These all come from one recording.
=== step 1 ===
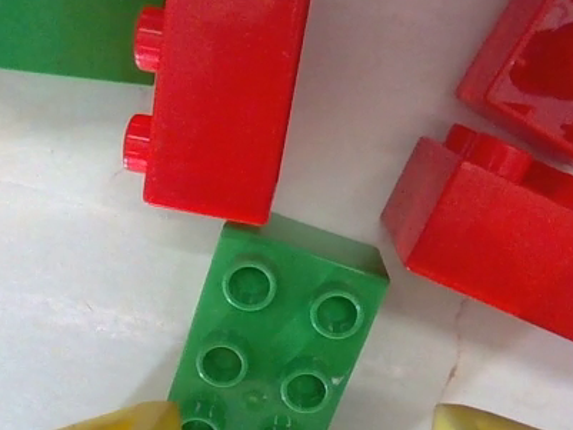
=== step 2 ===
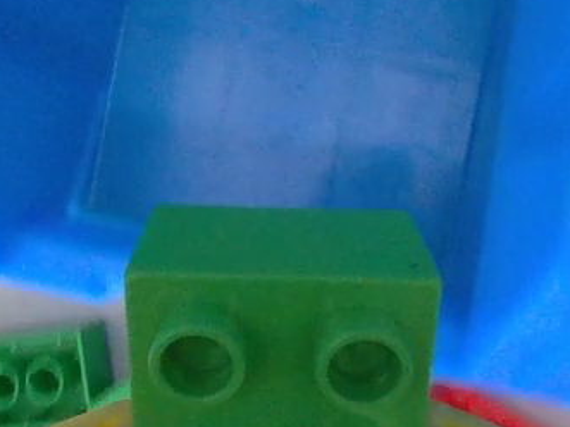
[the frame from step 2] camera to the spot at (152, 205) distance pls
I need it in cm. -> 23.6 cm
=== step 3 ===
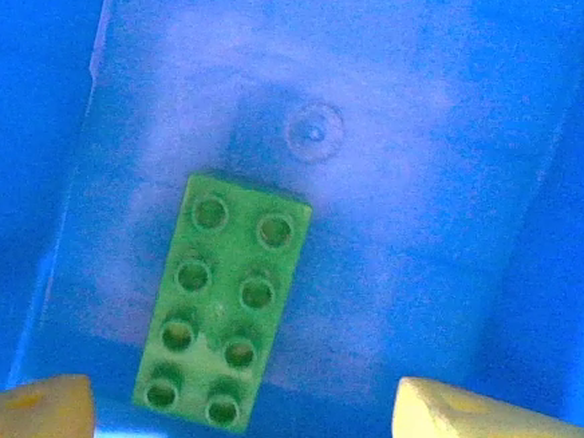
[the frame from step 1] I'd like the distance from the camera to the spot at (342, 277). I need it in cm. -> 9.8 cm
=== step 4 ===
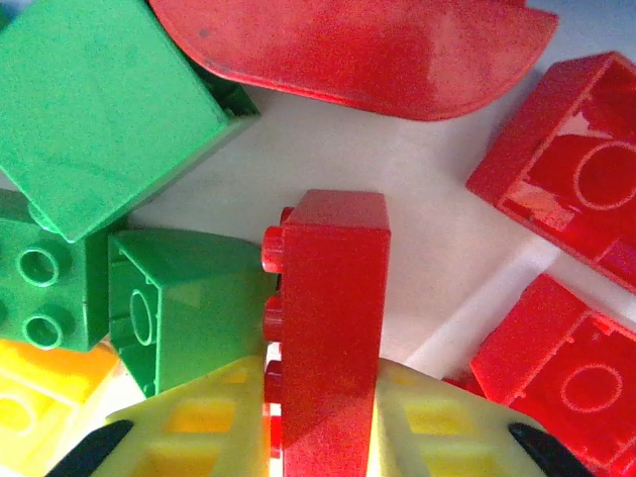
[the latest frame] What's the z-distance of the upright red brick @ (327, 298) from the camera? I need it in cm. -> 7.2 cm
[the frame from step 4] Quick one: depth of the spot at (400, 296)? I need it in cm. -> 10.7 cm
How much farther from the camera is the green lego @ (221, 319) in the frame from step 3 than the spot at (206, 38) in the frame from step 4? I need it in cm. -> 7.0 cm
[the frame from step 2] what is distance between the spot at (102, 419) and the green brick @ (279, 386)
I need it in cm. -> 2.7 cm
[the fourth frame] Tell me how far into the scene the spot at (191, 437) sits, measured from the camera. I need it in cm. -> 6.0 cm
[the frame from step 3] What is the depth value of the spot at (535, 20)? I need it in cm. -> 14.3 cm
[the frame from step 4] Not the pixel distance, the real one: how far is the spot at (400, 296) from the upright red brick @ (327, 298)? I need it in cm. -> 4.1 cm
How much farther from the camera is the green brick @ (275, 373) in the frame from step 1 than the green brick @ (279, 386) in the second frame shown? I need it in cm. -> 3.3 cm
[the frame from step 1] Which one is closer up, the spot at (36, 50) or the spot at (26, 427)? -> the spot at (36, 50)
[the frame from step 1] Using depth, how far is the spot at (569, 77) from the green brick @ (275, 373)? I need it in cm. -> 7.1 cm
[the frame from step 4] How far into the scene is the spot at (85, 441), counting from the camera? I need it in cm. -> 5.9 cm
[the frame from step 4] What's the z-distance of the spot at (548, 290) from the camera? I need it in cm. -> 9.3 cm
